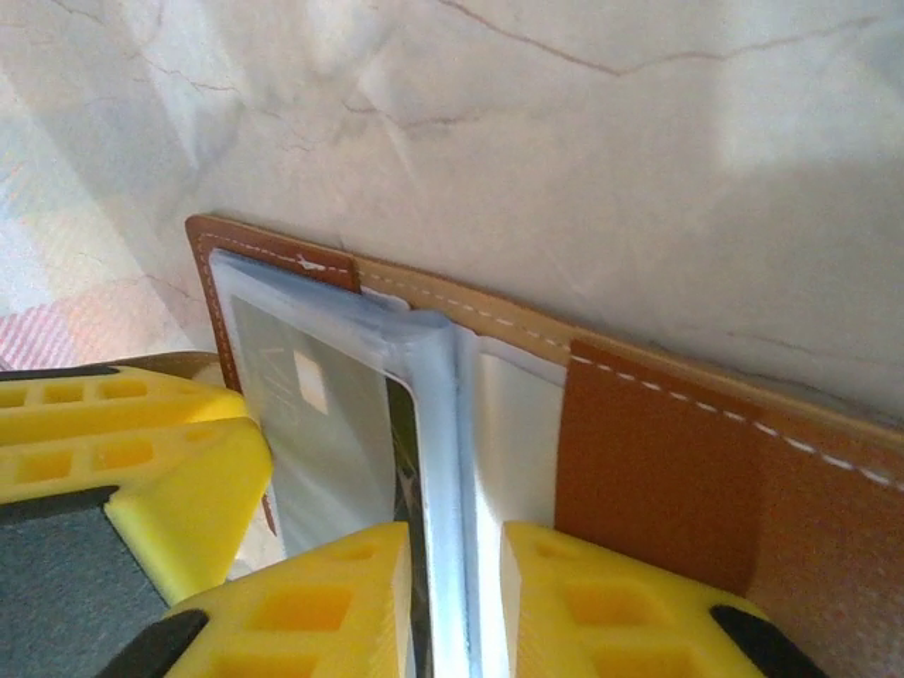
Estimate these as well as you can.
lateral and vertical TCP move to the wallet:
1.3 inches right; 1.2 inches up.
